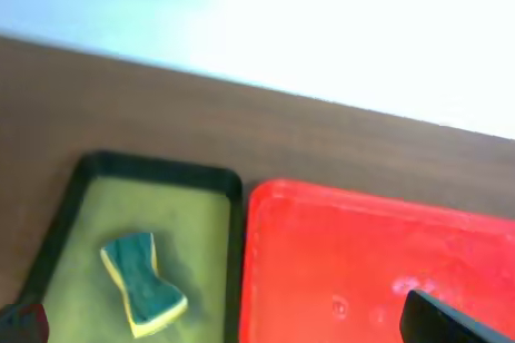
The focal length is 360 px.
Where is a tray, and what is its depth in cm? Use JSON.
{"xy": [172, 195], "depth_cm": 43.1}
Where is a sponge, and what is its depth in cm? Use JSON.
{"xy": [155, 301], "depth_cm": 31.6}
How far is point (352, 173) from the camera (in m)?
0.509
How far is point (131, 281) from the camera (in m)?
0.327
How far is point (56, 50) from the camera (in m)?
0.588
